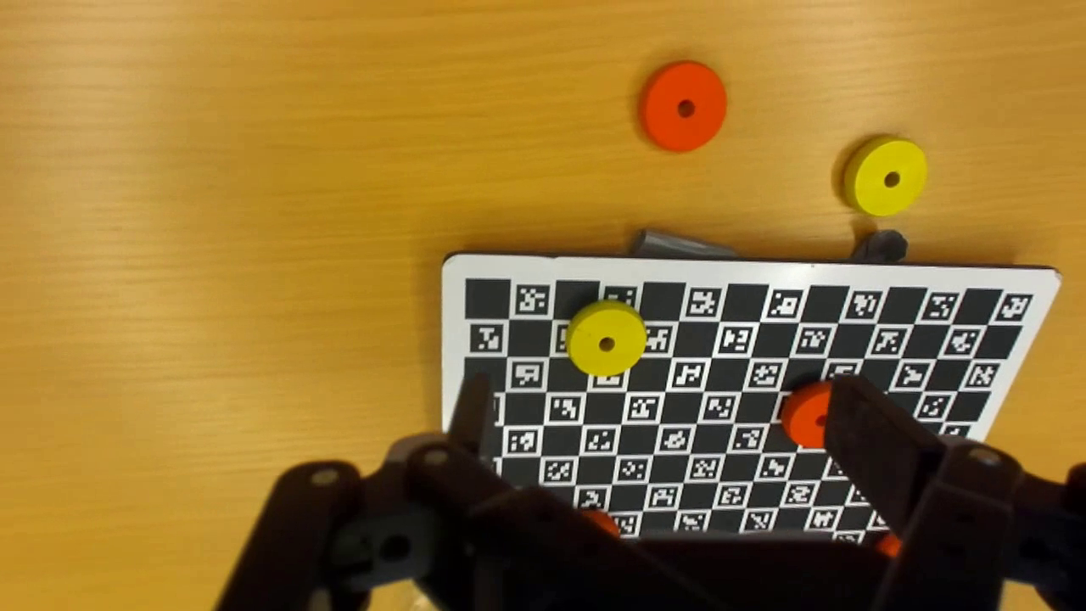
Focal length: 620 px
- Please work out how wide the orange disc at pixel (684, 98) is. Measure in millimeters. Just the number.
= 37
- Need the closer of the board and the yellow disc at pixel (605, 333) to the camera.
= yellow disc
